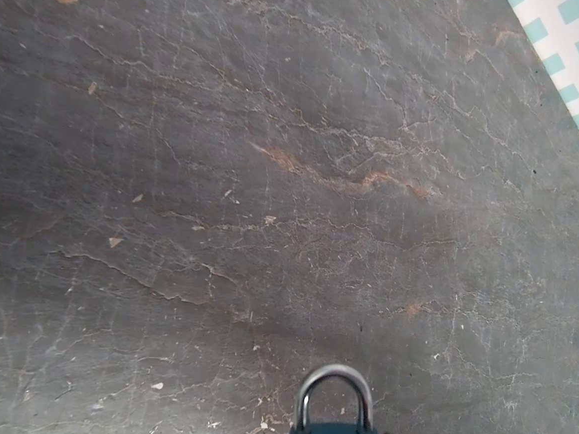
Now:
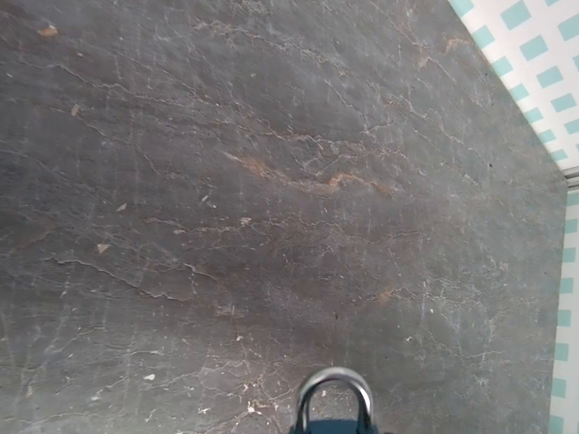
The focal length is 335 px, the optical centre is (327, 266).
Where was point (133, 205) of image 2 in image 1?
[150, 197]
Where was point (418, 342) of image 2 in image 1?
[446, 360]
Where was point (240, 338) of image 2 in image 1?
[257, 347]
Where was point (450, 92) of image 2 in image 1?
[497, 89]
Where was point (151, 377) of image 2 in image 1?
[160, 386]
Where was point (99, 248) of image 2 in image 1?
[110, 242]
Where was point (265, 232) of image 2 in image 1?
[291, 233]
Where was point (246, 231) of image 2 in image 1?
[270, 231]
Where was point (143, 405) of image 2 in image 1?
[149, 416]
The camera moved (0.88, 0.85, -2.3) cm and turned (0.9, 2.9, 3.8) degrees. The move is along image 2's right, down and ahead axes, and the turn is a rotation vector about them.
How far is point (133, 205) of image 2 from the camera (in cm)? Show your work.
Match in image 1: (150, 197)
Lens distortion: small
Without the rotation = (150, 197) rotated by (-0.9, -2.9, -3.8) degrees = (124, 213)
Disparity in x = 124 - 133 = -9 px, too small to triangulate
Depth by eye ≈ 20.1 cm
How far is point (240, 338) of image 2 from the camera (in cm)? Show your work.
Match in image 1: (257, 347)
Lens distortion: small
Without the rotation = (257, 347) rotated by (-0.9, -2.9, -3.8) degrees = (245, 359)
Disparity in y = 359 - 338 = 21 px
Pixels from centre = 359 - 266 = 93 px
Depth = (focal length × move down - pixels from centre × move ahead) / disparity = (335 × 0.85 - 93 × (-2.3)) / 21 = (284.75 - (-213.9)) / 21 = 498.65 / 21 = 23.7 cm
